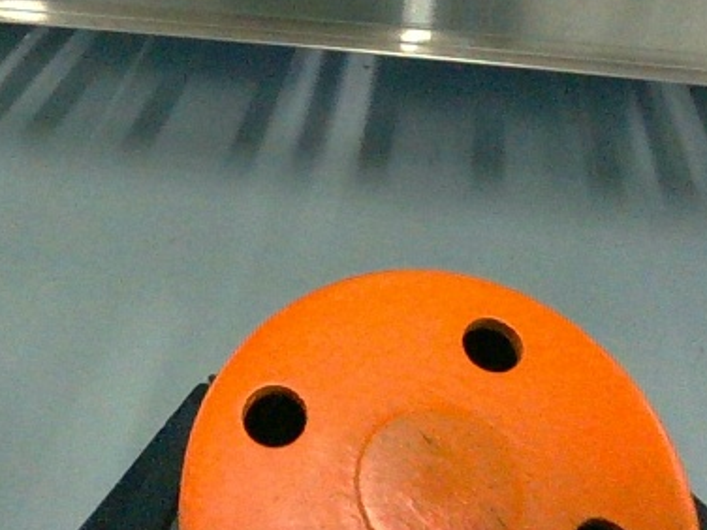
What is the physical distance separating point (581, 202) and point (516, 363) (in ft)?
3.400

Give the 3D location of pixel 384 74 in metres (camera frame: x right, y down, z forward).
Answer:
(0.051, -0.323, 1.267)

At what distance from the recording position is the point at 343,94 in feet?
4.006

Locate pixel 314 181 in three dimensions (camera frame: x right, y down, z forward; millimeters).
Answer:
(-56, -120, 1069)

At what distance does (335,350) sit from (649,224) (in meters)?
1.041

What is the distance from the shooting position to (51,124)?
45.04 inches

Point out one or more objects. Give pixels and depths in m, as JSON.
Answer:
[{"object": "orange cap", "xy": [440, 474], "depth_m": 0.068}]

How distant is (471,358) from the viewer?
0.251 ft

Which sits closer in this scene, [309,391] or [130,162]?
[309,391]

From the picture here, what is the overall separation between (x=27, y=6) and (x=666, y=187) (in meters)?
0.872

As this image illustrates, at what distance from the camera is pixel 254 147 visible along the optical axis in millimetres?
1117

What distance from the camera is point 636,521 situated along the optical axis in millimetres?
68

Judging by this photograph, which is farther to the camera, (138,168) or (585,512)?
(138,168)

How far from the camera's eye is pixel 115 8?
0.800 metres

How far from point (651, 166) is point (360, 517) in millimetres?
1148

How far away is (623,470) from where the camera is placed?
71mm

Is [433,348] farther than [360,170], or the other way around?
[360,170]

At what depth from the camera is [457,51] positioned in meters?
0.789
